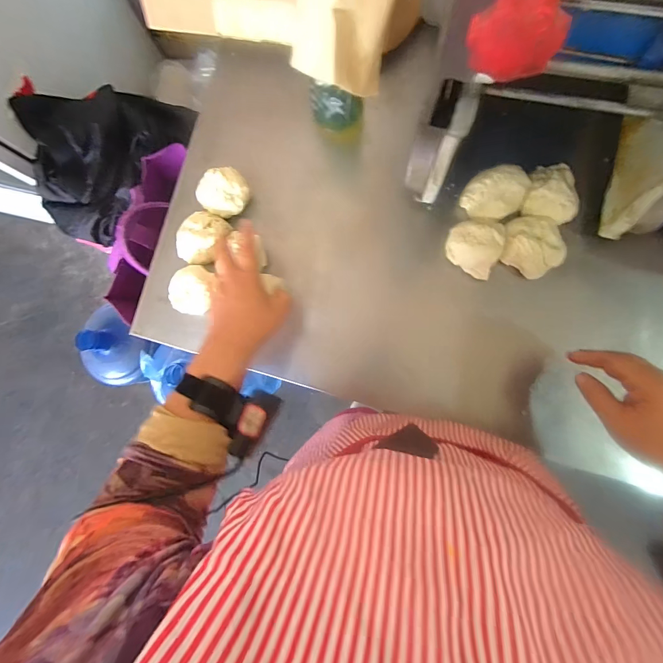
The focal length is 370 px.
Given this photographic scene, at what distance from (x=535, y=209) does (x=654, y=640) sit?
40.8 cm

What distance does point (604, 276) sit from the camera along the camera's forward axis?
0.49 m

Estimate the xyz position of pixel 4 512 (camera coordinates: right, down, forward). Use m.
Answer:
(-1.312, 0.720, 1.452)

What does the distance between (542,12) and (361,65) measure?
13.4 centimetres

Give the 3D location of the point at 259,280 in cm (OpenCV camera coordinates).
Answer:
(-8.3, -5.9, 41.0)

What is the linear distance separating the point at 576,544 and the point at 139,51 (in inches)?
53.22

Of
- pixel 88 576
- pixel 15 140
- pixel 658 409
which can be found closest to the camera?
pixel 88 576

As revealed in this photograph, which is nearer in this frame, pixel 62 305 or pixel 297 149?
pixel 297 149

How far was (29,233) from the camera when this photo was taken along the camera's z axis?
55.60 inches

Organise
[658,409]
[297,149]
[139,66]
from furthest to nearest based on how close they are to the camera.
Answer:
[139,66] > [297,149] > [658,409]

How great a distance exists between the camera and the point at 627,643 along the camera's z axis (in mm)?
282

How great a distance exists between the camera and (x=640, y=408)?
32.7cm

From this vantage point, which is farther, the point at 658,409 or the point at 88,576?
the point at 658,409

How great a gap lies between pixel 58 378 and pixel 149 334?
3.937 ft

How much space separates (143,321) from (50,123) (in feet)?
1.80

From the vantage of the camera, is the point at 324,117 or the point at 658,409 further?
the point at 324,117

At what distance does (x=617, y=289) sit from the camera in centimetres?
49.1

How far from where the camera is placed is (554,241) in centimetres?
44.3

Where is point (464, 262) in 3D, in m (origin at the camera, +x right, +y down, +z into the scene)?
(0.165, -0.087, 0.460)

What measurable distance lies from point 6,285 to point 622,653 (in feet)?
6.45

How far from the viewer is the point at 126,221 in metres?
0.59

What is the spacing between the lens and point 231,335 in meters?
0.39

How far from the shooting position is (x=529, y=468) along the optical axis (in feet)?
1.24
